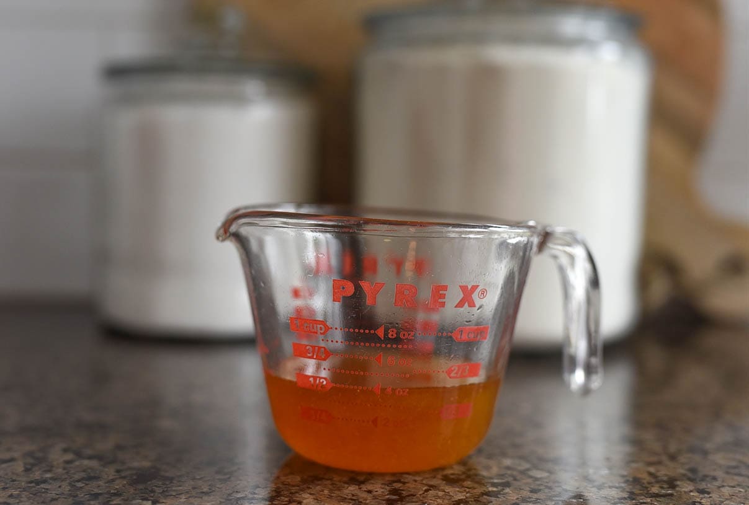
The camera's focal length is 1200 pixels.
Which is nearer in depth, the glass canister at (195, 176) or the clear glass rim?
the clear glass rim
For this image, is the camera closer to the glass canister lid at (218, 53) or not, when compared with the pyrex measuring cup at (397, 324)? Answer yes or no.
no
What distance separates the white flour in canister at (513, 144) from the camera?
26.4 inches
